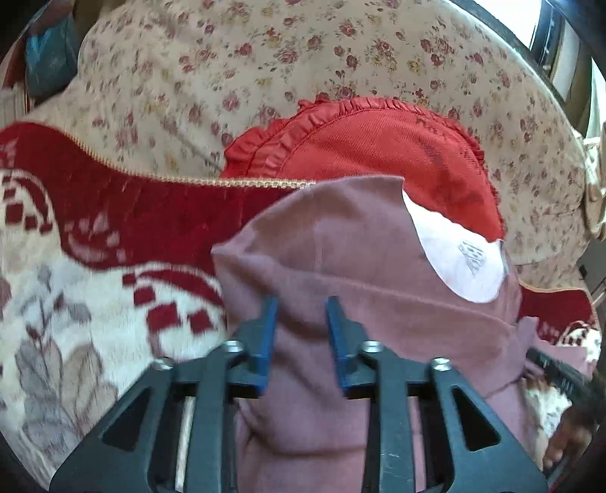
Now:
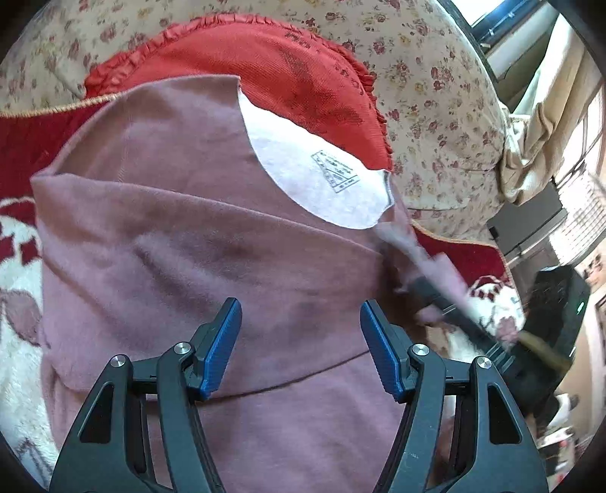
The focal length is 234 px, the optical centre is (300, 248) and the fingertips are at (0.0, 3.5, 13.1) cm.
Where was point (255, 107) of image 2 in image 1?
[414, 204]
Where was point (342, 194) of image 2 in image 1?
[477, 275]
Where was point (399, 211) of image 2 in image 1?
[511, 274]
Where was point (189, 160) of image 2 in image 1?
[375, 258]
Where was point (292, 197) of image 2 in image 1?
[447, 284]
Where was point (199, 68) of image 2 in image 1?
[358, 161]
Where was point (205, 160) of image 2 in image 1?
[388, 258]
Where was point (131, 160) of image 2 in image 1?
[327, 254]
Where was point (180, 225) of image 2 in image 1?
[372, 311]
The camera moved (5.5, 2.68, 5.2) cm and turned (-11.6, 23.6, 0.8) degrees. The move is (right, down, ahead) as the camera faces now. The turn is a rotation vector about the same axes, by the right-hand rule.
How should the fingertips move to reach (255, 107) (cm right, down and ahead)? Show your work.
Same point in image 1: (414, 204)
Lens distortion: too large to triangulate
Estimated depth ≈ 15.7 cm
Right of the camera ≈ -3.5 cm
Down from the camera ≈ -11.0 cm
Offset = (right, down, depth) − fingertips = (-3.5, -11.0, 15.7) − (0.0, 3.5, 13.1) = (-3.5, -14.5, 2.6) cm
Between the fingers? no
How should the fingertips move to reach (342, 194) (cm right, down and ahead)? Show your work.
Same point in image 1: (477, 275)
Lens distortion: too large to triangulate
Estimated depth ≈ 19.5 cm
Right of the camera = (x − centre x) × depth / focal length = (342 − 300) × 19.5 / 234 = 3.5 cm
Down from the camera = (y − centre y) × depth / focal length = (194 − 248) × 19.5 / 234 = -4.5 cm
Offset = (right, down, depth) − fingertips = (3.5, -4.5, 19.5) − (0.0, 3.5, 13.1) = (3.5, -8.0, 6.4) cm
Between the fingers? no
